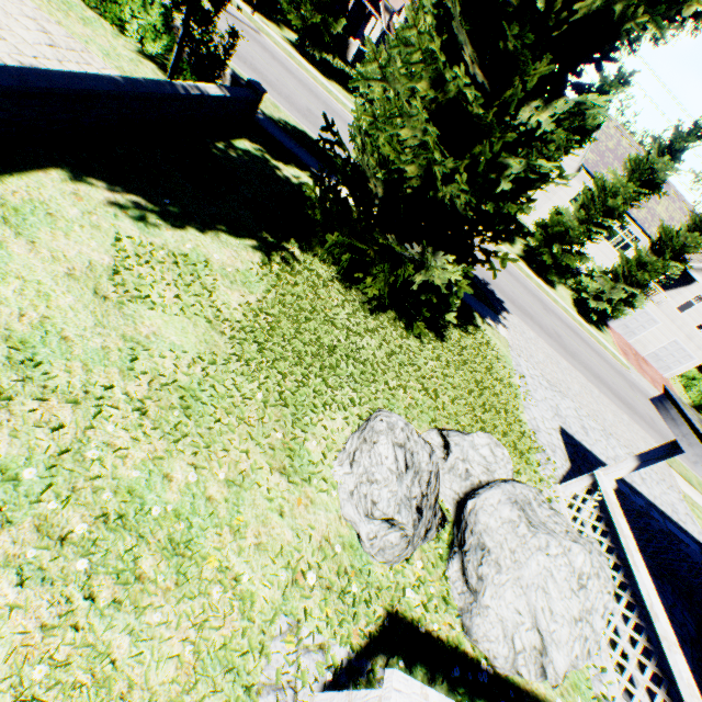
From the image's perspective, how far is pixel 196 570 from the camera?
122 inches

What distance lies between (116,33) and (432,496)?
12.5 meters

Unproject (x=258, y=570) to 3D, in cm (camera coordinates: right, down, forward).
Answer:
(-89, 212, 338)

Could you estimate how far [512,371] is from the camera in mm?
11023

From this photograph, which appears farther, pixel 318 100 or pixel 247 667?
pixel 318 100

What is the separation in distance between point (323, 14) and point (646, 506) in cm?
2845

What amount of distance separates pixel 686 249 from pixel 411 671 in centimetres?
3119

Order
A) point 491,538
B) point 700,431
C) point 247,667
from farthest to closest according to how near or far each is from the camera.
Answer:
point 700,431, point 491,538, point 247,667

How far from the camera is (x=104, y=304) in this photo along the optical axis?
4.09 m

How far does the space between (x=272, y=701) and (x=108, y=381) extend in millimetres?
3240

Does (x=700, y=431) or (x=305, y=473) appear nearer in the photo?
(x=305, y=473)

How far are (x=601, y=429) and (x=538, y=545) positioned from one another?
37.6 feet

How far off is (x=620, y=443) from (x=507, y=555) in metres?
12.6

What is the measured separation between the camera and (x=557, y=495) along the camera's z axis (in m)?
7.82

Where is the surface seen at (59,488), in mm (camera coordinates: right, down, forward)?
(-2327, 1100, 2805)

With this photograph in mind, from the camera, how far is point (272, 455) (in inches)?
166

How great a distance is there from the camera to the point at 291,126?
1210cm

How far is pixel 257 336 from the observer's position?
5227mm

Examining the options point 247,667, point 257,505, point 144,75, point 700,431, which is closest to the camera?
point 247,667

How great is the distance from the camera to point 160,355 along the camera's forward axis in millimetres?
4090

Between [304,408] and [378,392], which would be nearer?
[304,408]

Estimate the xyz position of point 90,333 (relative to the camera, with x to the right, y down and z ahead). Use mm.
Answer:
(-2808, -183, 3783)

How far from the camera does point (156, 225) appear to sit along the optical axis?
5.39 meters
